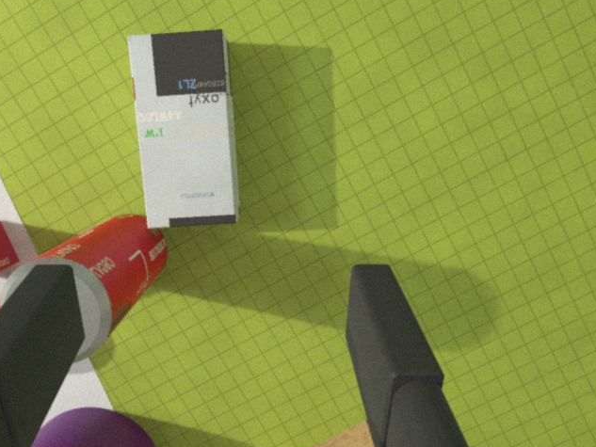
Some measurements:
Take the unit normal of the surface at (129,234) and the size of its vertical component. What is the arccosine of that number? around 90°
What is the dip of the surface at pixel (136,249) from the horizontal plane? around 90°
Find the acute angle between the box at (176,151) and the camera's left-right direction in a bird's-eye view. around 87°
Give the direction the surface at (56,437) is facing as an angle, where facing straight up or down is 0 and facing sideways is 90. around 85°
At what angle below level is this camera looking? around 79°
